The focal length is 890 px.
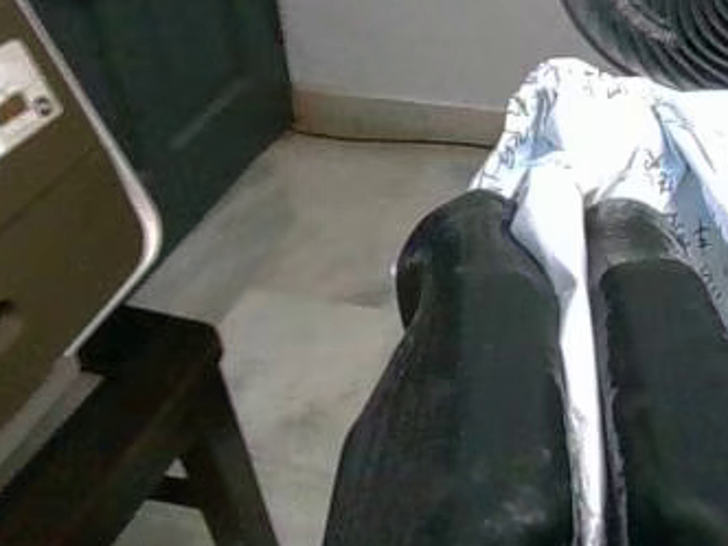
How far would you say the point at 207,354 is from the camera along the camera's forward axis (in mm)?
708

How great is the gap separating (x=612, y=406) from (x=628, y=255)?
1.9 centimetres

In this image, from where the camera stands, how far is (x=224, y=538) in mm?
843

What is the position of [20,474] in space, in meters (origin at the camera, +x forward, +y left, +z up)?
(0.624, 0.218, -0.128)

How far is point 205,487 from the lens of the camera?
0.798 metres

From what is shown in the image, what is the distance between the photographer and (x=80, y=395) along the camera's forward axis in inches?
26.60

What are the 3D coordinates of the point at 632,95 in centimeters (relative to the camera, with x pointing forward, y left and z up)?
(10.7, -3.4, 2.2)

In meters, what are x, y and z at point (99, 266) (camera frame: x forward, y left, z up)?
(0.592, 0.164, 0.005)

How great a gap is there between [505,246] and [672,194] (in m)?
0.037

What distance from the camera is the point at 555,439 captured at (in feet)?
0.199

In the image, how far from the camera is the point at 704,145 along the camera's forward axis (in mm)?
106

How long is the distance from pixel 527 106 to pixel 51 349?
49.6cm

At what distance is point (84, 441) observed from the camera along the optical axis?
25.30 inches

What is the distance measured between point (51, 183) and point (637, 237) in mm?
527

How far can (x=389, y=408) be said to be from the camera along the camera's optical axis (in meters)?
0.067

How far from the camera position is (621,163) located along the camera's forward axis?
0.100 m

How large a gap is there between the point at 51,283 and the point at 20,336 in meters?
0.037
